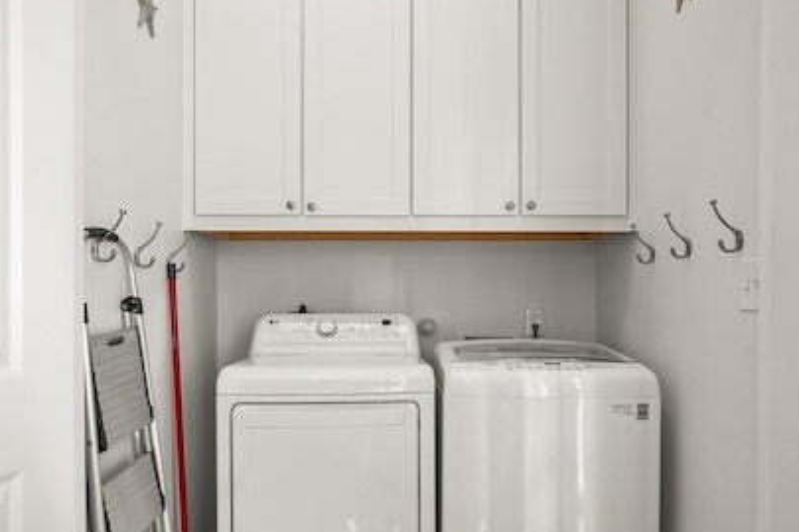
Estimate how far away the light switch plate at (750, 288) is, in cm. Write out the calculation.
Edge pixels: (749, 258), (749, 312)
Physical size ≈ 12.3 cm
Apparent size = 312 - 258 = 54 px
Focal length ≈ 630 px
Distance = focal length * physical size / apparent size = 630 * 12.3 / 54 = 143.5 cm
